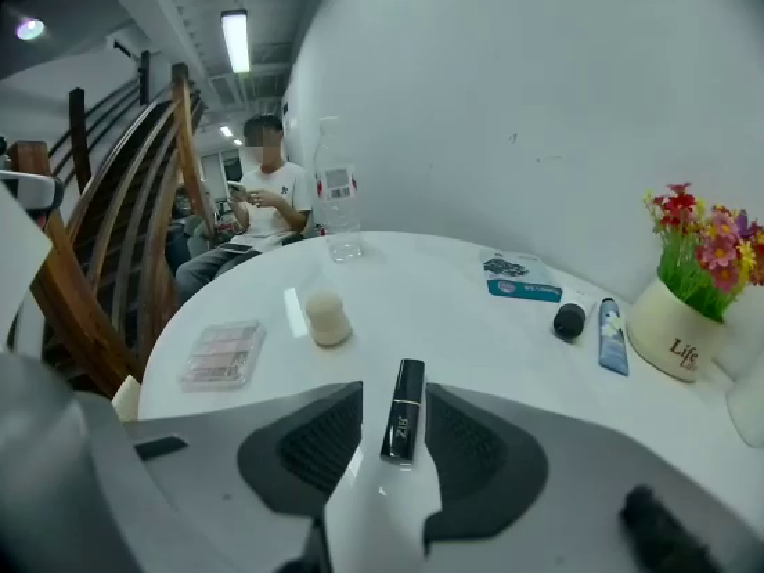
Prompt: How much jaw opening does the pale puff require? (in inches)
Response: My estimate is 1.4 inches.

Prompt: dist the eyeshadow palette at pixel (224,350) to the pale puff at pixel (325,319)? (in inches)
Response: Roughly 5.0 inches in a straight line.

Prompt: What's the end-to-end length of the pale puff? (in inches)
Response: I'd guess 2.2 inches.

